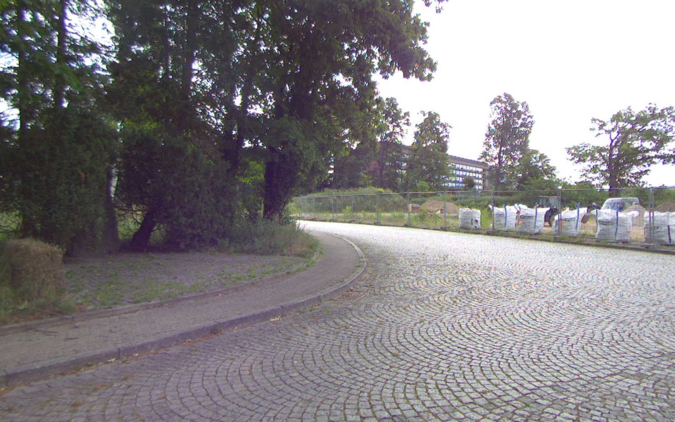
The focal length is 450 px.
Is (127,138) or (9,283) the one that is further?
(127,138)

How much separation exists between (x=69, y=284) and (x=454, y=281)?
6.81 meters

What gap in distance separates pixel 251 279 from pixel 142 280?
6.10 feet

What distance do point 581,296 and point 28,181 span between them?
33.8ft

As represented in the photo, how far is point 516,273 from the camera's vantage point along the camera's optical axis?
31.6 feet

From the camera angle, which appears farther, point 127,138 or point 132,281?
point 127,138

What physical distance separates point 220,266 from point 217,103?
20.8ft

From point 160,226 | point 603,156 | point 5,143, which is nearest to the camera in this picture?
point 5,143

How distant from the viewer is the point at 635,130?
75375 mm

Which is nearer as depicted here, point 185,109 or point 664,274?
point 664,274

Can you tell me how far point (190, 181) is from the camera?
38.8 ft

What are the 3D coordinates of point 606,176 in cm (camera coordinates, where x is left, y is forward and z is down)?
(-4472, 7493, -548)

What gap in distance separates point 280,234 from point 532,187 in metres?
69.4

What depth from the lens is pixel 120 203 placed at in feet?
45.4

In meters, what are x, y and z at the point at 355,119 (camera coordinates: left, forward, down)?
(-0.75, 18.82, -3.73)

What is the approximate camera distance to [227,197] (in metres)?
14.3

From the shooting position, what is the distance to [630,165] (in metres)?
79.1

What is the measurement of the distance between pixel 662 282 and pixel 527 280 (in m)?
2.36

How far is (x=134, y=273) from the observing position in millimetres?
8350

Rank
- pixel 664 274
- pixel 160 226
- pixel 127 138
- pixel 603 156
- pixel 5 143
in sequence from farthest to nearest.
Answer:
1. pixel 603 156
2. pixel 160 226
3. pixel 127 138
4. pixel 664 274
5. pixel 5 143

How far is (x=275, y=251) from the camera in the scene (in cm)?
1209

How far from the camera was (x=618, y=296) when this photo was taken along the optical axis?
730 centimetres

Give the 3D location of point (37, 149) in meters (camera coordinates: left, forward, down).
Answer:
(6.02, 8.82, -1.19)
